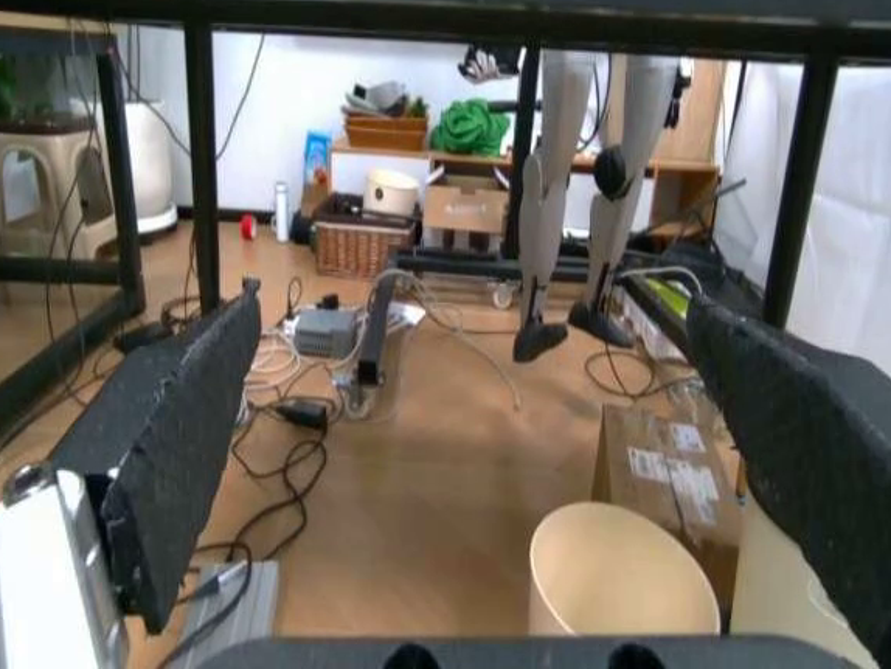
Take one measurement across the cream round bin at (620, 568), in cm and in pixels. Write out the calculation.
Physical span ≈ 21.7 cm
Edge pixels: (531, 568), (699, 568)
Span in the image = 699 − 531 = 168 px
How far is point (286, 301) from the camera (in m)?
1.977
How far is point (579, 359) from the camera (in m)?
1.719
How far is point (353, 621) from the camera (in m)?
0.883
